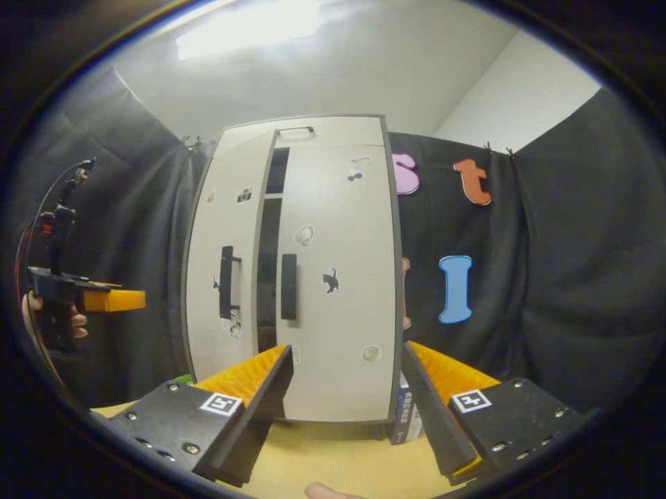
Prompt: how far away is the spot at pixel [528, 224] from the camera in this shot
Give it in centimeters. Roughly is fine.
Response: 77 cm

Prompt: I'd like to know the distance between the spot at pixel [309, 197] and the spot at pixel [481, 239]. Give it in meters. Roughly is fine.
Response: 0.77 m

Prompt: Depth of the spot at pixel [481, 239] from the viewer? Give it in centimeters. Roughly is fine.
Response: 81 cm

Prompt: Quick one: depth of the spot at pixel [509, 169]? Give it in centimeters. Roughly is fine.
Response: 84 cm

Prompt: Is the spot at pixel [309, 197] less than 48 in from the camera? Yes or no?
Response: Yes

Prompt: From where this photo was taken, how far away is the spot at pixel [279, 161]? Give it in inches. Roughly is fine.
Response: 24 in

